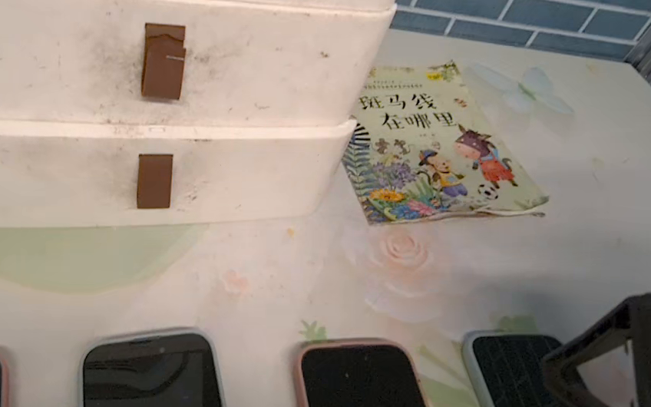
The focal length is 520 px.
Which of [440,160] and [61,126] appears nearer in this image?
[61,126]

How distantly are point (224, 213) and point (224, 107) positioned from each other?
0.261 ft

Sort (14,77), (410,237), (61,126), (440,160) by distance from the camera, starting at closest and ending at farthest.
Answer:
1. (14,77)
2. (61,126)
3. (410,237)
4. (440,160)

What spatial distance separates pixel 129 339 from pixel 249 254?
95mm

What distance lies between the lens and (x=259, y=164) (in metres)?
0.32

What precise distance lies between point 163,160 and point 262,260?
9.4 centimetres

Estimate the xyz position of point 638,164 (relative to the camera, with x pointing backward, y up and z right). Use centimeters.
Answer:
(-58.5, 4.0, 31.5)

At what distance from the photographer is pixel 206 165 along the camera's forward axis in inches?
12.19

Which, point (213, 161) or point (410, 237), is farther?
point (410, 237)

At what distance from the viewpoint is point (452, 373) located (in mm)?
343

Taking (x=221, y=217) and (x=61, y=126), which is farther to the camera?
(x=221, y=217)

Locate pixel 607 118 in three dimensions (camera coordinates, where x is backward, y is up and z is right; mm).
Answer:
(-628, 92, 309)

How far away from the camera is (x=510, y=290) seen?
403 millimetres

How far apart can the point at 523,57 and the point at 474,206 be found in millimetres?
301

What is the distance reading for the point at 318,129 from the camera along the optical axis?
32.7 centimetres

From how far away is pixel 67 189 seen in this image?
289 mm

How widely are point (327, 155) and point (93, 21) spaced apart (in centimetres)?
16.7

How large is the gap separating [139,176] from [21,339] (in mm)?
104

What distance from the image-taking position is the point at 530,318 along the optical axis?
1.288 ft

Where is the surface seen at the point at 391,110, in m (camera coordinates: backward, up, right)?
(-0.492, 0.081, 0.057)

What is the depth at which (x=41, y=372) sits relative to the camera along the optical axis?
255 mm

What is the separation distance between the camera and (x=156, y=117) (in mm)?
284

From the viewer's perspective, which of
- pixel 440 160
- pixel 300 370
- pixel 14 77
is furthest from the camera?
pixel 440 160
